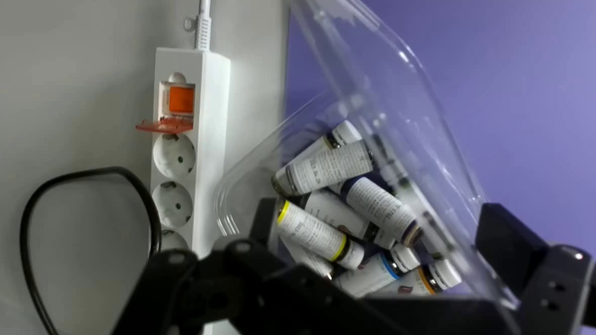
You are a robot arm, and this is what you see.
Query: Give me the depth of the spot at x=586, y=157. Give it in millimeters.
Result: Approximately 250 millimeters.
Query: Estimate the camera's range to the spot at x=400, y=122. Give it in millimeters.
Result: Around 283 millimeters.
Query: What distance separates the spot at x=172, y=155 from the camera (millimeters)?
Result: 324 millimeters, roughly.
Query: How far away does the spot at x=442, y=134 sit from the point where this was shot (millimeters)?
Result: It's about 276 millimeters away.
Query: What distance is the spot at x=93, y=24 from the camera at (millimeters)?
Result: About 372 millimeters from the camera.
